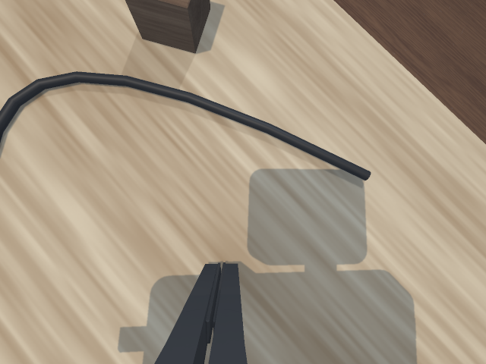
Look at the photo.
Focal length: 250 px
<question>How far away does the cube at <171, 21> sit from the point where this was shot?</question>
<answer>roughly 11.6 centimetres</answer>
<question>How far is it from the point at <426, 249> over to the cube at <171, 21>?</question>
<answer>roughly 16.5 centimetres</answer>
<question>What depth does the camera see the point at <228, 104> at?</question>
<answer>roughly 13.1 centimetres</answer>
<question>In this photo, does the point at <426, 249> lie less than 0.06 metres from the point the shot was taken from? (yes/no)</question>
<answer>no</answer>
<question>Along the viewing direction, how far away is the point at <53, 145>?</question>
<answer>roughly 12.1 centimetres</answer>
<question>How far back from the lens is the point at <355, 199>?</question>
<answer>roughly 12.7 centimetres</answer>
